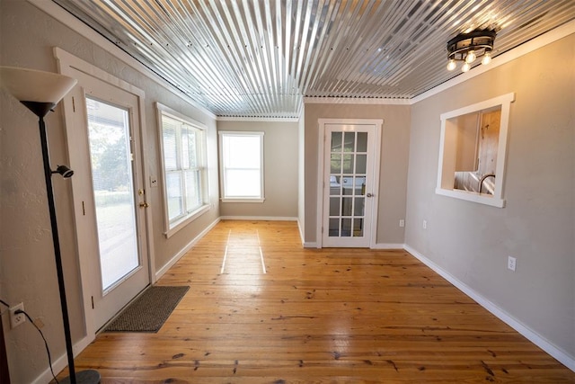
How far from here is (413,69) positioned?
8.32 feet

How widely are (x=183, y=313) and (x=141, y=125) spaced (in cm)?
198

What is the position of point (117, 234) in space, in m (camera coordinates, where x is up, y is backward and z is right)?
(-0.40, -2.20, -1.62)

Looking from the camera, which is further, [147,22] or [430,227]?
[430,227]

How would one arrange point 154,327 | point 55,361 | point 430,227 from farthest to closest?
point 430,227 → point 154,327 → point 55,361

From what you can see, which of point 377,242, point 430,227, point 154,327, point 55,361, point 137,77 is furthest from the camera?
point 377,242

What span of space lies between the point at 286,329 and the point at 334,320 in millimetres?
466

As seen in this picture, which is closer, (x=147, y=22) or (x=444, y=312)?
(x=147, y=22)

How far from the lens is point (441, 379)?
1565 millimetres

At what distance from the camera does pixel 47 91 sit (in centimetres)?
113

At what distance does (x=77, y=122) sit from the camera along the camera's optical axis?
5.59 feet

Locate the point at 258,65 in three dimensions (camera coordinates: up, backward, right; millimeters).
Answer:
(1370, -2498, -316)

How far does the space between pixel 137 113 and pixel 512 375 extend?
385 cm

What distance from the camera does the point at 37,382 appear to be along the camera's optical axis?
56.4 inches

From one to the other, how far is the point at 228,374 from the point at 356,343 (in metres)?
1.01

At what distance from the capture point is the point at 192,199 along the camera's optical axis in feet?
13.9

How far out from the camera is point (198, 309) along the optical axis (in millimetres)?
2277

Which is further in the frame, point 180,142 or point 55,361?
point 180,142

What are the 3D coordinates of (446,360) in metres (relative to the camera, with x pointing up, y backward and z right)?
(-1.25, -1.72, 1.18)

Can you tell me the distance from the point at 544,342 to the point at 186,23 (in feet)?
12.1

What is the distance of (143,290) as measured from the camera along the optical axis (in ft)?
8.39

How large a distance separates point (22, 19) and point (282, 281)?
9.71 feet

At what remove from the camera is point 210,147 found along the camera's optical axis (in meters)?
4.96
